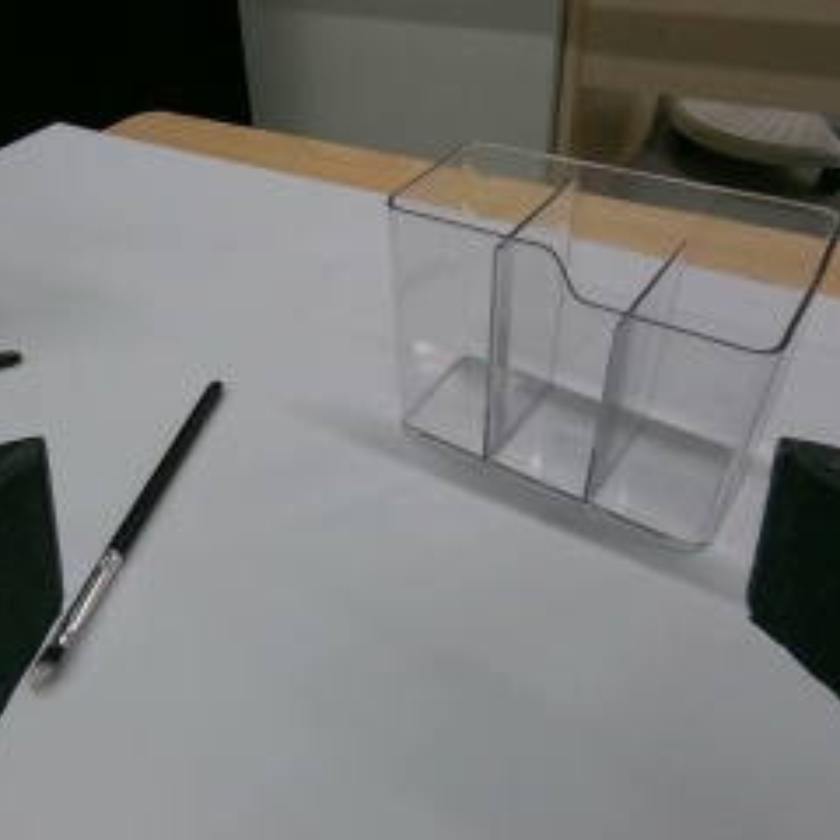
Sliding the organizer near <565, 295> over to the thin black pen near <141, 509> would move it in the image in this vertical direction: down.
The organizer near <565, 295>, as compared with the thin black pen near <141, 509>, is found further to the right in the image.
